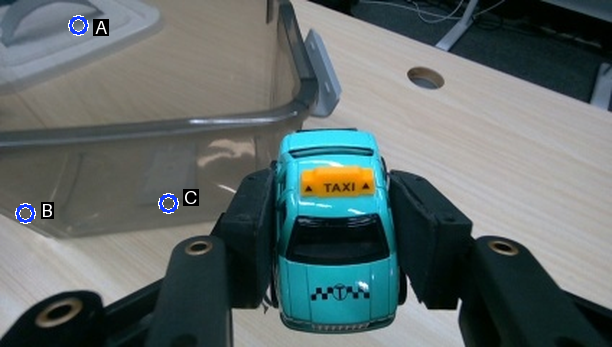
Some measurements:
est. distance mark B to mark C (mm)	87
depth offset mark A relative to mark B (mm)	213
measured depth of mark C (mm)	234
